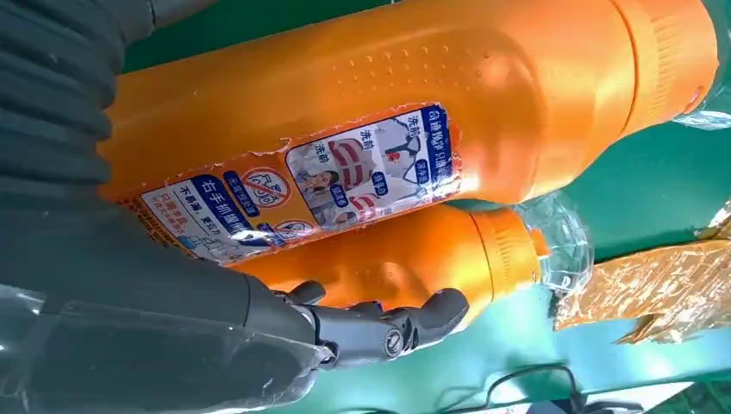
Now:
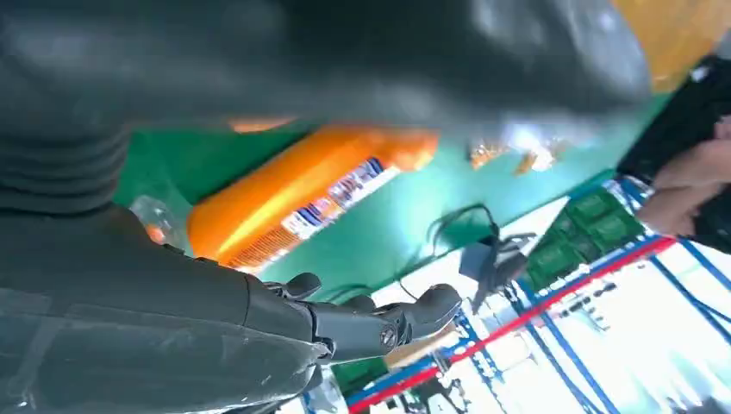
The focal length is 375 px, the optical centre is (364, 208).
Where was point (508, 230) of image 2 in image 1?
[598, 397]
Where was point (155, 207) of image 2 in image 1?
hidden
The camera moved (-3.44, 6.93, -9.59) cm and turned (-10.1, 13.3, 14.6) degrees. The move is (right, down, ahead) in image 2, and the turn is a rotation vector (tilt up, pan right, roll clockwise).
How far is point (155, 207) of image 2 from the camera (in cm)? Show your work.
Match in image 1: hidden, so can't triangulate
Estimated depth ≈ 32.5 cm
